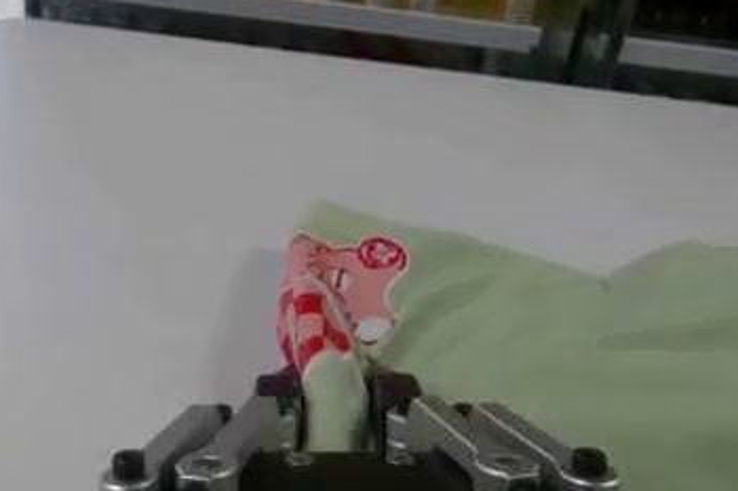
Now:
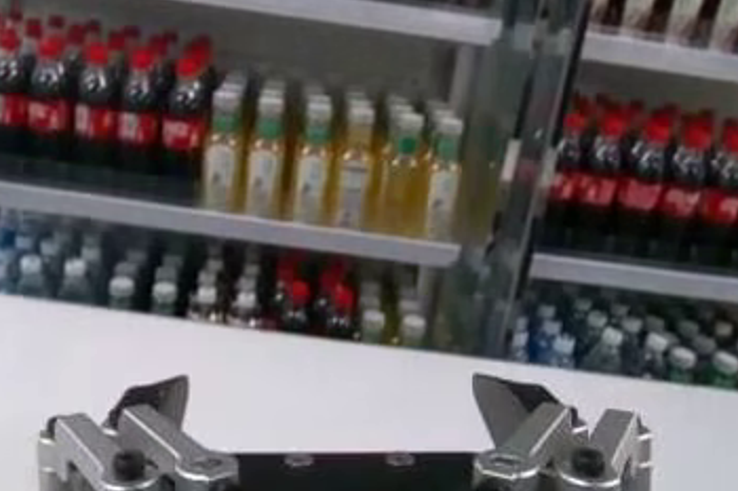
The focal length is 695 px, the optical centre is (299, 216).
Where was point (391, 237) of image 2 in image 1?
[468, 19]
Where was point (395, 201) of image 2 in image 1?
out of view
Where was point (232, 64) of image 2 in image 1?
out of view
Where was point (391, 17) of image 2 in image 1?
out of view
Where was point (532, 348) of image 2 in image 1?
hidden
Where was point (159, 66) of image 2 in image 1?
out of view
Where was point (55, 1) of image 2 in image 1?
out of view
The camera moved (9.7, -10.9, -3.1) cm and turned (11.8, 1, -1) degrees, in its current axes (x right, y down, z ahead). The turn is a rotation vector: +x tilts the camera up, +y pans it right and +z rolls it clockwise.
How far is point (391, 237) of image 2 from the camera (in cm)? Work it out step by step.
In image 1: (468, 19)
Lens distortion: small
With the camera's turn undone = (468, 19) rotated by (-11.8, -1, 1) degrees = (452, 170)
Parallax in y = 170 - 237 = -67 px
Pixels from centre = 170 - 216 = -46 px
Depth = (focal length · move down - pixels from centre · move ahead) / parallax = (695 · (-10.9) - (-46) · (-3.1)) / (-67) = (-7575.5 - 142.6) / (-67) = -7718.1 / (-67) = 115.2 cm
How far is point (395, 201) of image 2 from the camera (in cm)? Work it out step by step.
In image 1: out of view, so can't triangulate
Depth by eye ≈ 115.2 cm
